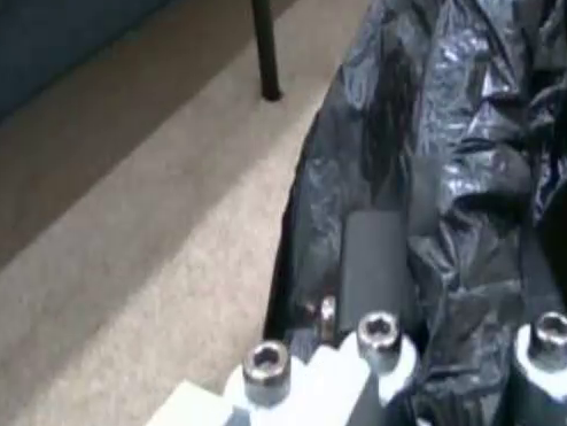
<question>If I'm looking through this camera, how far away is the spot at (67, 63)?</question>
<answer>Maybe 0.505m.</answer>
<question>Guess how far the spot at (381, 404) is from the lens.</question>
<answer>Roughly 0.091m from the viewpoint.</answer>
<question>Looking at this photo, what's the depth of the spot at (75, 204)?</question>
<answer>Roughly 0.703m.</answer>
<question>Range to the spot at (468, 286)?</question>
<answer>Depth: 0.095m.</answer>
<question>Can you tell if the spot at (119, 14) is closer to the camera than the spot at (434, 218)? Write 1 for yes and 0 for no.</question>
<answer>0</answer>
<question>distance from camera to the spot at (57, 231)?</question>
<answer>Estimated at 0.681m.</answer>
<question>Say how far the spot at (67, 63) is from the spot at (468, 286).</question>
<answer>That's roughly 0.473m.</answer>
